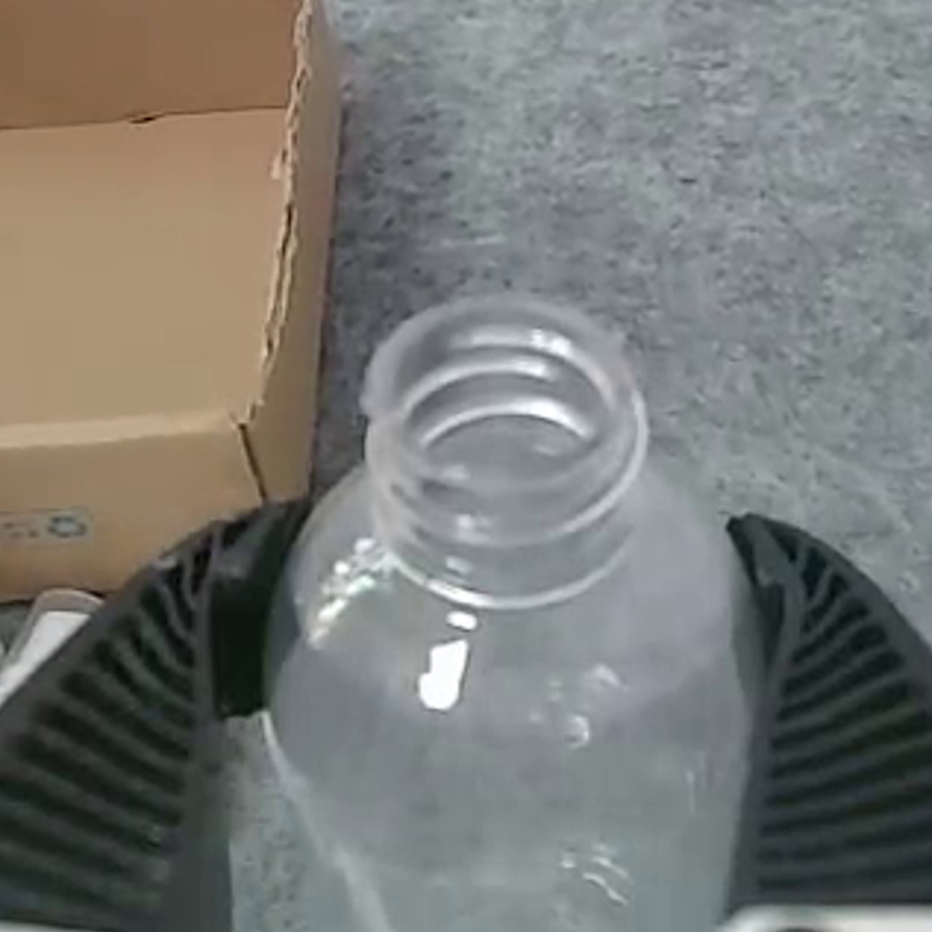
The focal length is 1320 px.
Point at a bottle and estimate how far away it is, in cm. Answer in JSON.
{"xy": [510, 648], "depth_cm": 10.4}
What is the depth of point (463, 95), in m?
0.375
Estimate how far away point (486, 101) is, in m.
0.373
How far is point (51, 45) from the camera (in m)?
0.357
